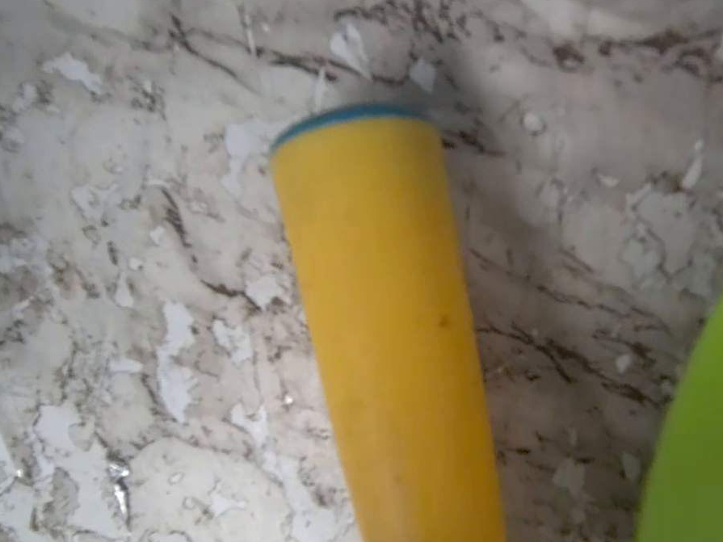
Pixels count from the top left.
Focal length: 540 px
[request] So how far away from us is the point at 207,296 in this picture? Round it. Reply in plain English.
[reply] The distance from the camera to the point at 207,296 comes out to 11 cm.
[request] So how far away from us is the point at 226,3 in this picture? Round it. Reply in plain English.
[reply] The distance from the camera to the point at 226,3 comes out to 11 cm.
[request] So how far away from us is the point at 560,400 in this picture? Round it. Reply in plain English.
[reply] The distance from the camera to the point at 560,400 comes out to 9 cm.
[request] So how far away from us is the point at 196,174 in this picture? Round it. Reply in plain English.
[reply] The distance from the camera to the point at 196,174 comes out to 11 cm.
